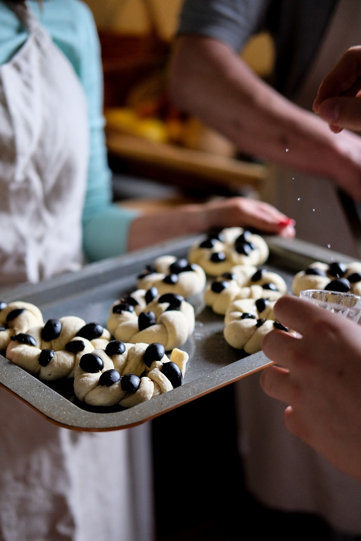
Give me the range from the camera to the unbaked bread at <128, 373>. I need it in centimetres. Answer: 70.1 cm
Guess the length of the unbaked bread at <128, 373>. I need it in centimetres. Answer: 9.5 cm
